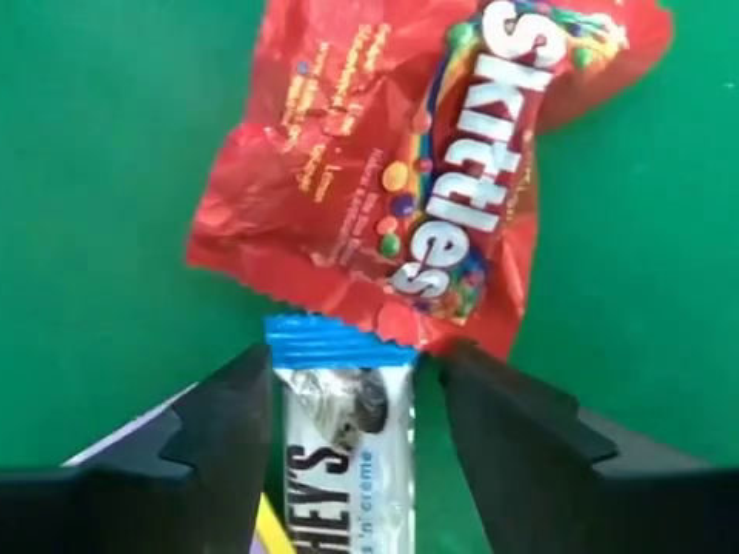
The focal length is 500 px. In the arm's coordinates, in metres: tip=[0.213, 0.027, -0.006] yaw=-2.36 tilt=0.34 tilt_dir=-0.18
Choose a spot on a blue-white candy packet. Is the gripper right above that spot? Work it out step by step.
Blue-white candy packet: at (341, 448)
Going straight down, the gripper lands at: (365, 361)
Gap right in the image ≈ -0.003 m
Gap up in the image ≈ -0.015 m
Image right, in the arm's axes = (cos(yaw), sin(yaw)) = (cos(-2.36), sin(-2.36)) = (-0.710, -0.704)
Image up, in the arm's axes = (-sin(yaw), cos(yaw)) = (0.704, -0.710)
Move = gap right × image right + gap up × image up = -0.003 × (-0.710, -0.704) + (-0.015) × (0.704, -0.710) = (-0.008, 0.013) m
Goal = tip + move = (0.213, 0.027) + (-0.008, 0.013) = (0.205, 0.040) m
Distance to move = √((-0.008)² + 0.013²) = 0.015 m
Lined up (within 0.02 m)? 0.015 < 0.02, so yes
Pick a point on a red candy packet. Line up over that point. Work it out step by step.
Red candy packet: at (433, 171)
Going straight down, the gripper lands at: (365, 361)
Gap right in the image ≈ 0.014 m
Gap up in the image ≈ 0.038 m
Image right, in the arm's axes = (cos(yaw), sin(yaw)) = (cos(-2.36), sin(-2.36)) = (-0.710, -0.704)
Image up, in the arm's axes = (-sin(yaw), cos(yaw)) = (0.704, -0.710)
Move = gap right × image right + gap up × image up = 0.014 × (-0.710, -0.704) + 0.038 × (0.704, -0.710) = (0.017, -0.037) m
Goal = tip + move = (0.213, 0.027) + (0.017, -0.037) = (0.230, -0.010) m
Distance to move = √(0.017² + (-0.037)²) = 0.041 m
Lined up before the move (within 0.02 m)? 0.041 ≥ 0.02, so no
